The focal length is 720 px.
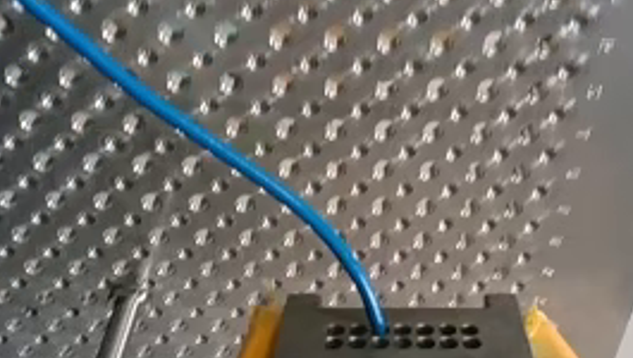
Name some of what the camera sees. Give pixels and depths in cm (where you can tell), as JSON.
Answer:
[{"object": "grey connector", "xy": [402, 352], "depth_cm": 11.0}, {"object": "blue cable", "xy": [185, 122]}, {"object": "metal rod", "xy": [115, 342], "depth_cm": 33.4}]

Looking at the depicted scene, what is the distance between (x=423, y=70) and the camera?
0.279m

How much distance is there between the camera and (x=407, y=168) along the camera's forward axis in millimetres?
307

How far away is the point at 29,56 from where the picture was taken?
285mm

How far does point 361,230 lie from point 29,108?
0.475 feet

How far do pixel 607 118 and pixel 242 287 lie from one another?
0.611ft

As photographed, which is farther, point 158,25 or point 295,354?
point 158,25

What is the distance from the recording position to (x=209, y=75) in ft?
0.939

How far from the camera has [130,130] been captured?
30.2 centimetres

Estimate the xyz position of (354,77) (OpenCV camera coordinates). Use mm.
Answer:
(15, -39, 283)

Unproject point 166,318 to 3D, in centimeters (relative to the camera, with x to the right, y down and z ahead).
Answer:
(-7.5, 7.1, 36.9)

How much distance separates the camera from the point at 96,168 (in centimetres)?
31.5

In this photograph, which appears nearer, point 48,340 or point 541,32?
point 541,32

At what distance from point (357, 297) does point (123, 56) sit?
0.514 ft

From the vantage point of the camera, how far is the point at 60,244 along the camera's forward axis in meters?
0.342

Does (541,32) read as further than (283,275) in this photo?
No

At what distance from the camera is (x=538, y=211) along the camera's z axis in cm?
31.7

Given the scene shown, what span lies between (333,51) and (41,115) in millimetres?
120
